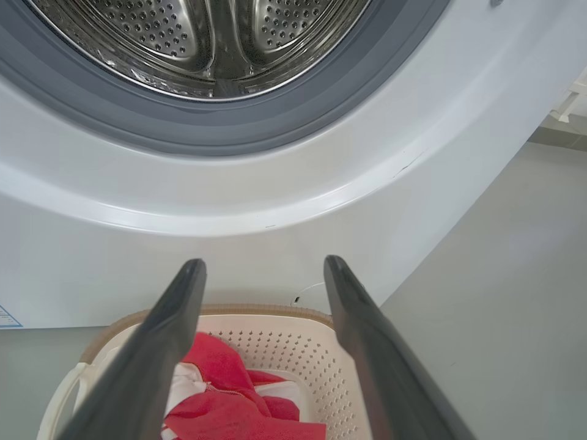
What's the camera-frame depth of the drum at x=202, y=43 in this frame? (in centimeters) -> 51.2 cm
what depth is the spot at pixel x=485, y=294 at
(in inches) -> 25.5 in
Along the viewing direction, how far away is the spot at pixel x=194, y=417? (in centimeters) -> 29.2 cm
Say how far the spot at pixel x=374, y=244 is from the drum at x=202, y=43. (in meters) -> 0.445 m
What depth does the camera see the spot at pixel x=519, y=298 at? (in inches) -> 26.2 in
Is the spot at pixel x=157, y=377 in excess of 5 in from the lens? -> no
